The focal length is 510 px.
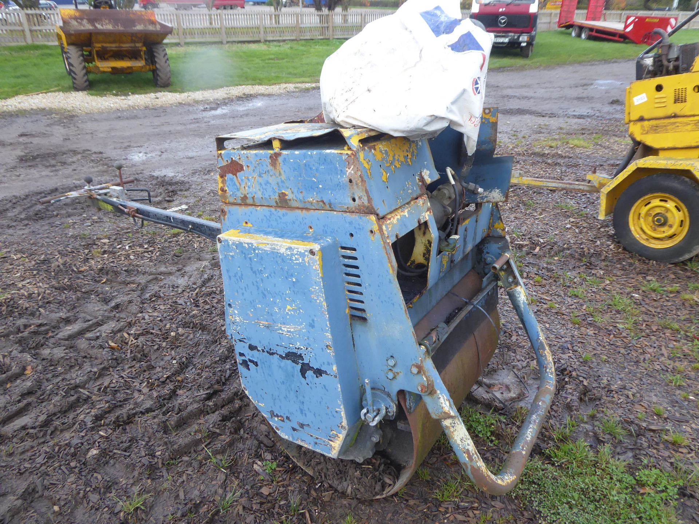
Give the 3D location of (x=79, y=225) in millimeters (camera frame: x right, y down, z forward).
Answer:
(-3152, -427, 5938)

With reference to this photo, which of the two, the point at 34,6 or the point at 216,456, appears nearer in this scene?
the point at 216,456

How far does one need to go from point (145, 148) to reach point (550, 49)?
1724 cm

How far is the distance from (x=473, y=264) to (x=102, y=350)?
8.81ft

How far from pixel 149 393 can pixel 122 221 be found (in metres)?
3.42

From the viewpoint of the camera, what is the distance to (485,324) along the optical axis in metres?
3.01

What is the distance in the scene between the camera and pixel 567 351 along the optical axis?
3645 millimetres

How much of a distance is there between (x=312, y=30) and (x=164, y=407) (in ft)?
75.0

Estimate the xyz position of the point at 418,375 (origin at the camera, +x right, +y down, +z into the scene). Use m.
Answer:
(0.28, 0.47, 2.10)

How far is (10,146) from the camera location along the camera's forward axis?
9195 millimetres

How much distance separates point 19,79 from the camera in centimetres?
1436

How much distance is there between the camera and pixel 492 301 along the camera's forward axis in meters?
3.21

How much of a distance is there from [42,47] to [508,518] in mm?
21321

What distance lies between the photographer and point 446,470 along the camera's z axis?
8.77 feet

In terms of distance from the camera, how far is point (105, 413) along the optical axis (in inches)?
122

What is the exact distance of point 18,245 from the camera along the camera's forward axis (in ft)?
17.5

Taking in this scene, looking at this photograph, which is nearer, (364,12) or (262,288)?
(262,288)

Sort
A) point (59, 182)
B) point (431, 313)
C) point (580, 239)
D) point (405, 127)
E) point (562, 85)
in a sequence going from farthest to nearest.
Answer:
point (562, 85), point (59, 182), point (580, 239), point (431, 313), point (405, 127)

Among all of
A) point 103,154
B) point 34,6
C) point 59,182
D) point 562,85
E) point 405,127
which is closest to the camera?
point 405,127

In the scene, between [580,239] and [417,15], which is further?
[580,239]

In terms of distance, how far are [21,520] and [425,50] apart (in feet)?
9.34

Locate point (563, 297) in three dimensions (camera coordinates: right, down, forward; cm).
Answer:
(183, 30, 436)

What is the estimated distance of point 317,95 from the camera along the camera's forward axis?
1325cm
